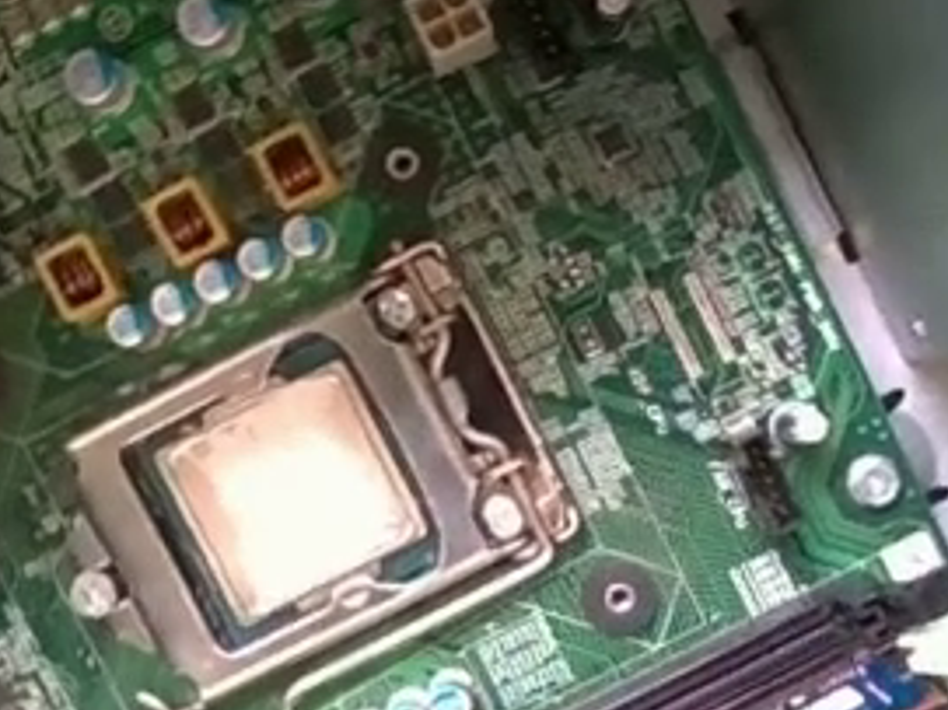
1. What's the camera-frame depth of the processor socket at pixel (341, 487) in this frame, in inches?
8.3 in.
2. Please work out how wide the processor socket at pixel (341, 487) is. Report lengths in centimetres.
6.8 cm.
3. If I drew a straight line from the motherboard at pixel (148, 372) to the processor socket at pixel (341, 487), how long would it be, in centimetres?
3.5 cm.
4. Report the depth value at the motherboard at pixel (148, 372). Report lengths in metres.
0.213 m.
